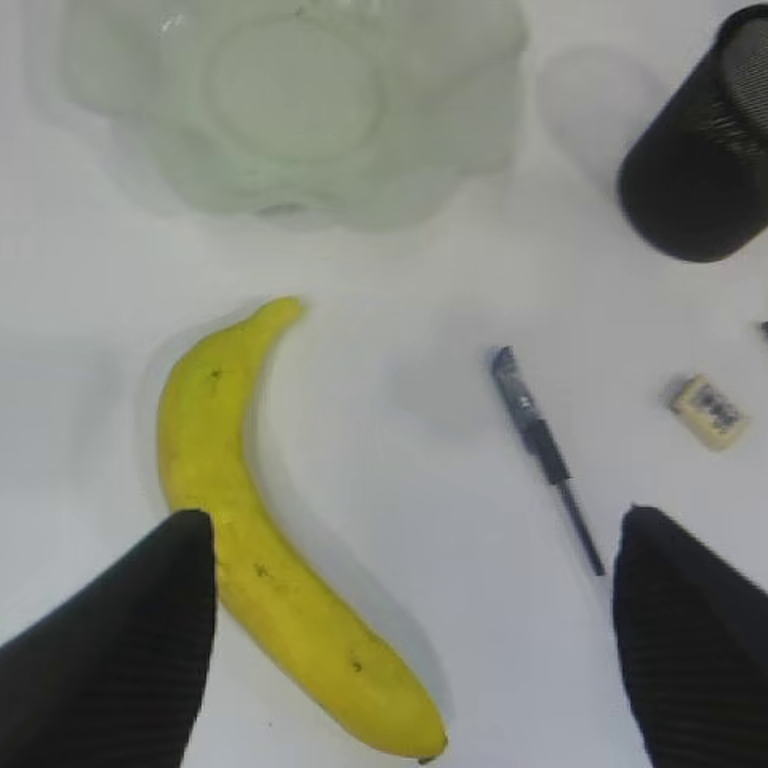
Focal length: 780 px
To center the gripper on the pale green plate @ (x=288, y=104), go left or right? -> left
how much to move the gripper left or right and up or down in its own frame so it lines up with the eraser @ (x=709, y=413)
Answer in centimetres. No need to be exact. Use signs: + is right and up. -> [15, -9]
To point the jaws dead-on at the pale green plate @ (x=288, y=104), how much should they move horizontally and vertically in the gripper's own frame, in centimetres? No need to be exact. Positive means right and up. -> [-6, 5]
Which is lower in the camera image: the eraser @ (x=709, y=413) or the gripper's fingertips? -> the gripper's fingertips
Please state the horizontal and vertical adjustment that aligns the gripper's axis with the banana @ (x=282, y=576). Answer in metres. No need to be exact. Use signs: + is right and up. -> [-0.05, -0.11]
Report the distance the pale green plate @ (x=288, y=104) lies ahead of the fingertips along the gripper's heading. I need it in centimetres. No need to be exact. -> 32
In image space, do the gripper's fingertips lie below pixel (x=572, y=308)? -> yes
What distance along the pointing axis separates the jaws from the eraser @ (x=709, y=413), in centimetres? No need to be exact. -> 25
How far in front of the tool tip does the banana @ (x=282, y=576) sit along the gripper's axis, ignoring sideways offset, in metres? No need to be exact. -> 0.15
